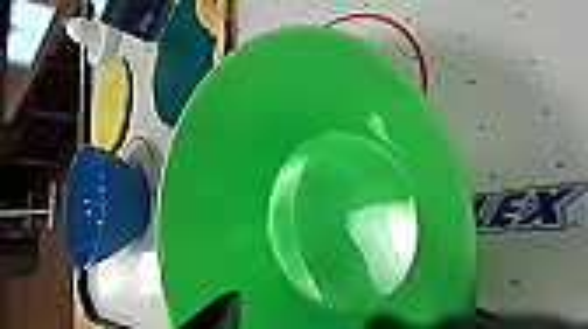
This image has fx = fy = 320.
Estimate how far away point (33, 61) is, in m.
1.228
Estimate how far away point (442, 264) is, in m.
0.114
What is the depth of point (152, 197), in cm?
41.0
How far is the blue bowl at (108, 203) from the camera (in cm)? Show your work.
Physical size ≈ 12.3 cm
Opposite edges: (108, 152), (108, 257)
Size in pixels = 257 − 152 = 105 px
Distance from the camera = focal length × physical size / size in pixels = 320 × 12.3 / 105 = 37.5 cm
